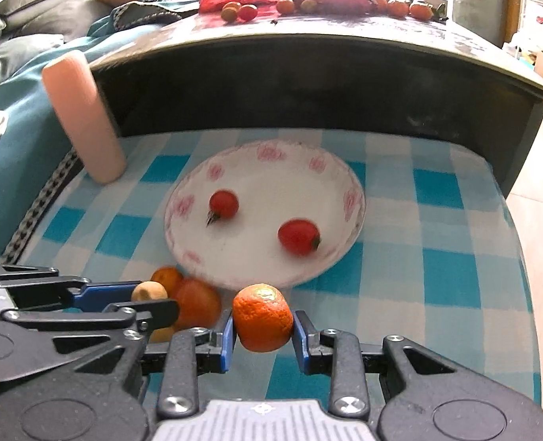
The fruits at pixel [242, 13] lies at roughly 360 mm from the camera.
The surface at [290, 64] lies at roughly 305 mm from the camera.
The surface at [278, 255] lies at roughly 252 mm from the camera.
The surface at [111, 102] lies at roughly 394 mm from the camera.
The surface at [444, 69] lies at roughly 254 mm from the camera.
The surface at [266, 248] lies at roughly 258 mm from the camera.
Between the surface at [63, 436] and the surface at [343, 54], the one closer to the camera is the surface at [63, 436].
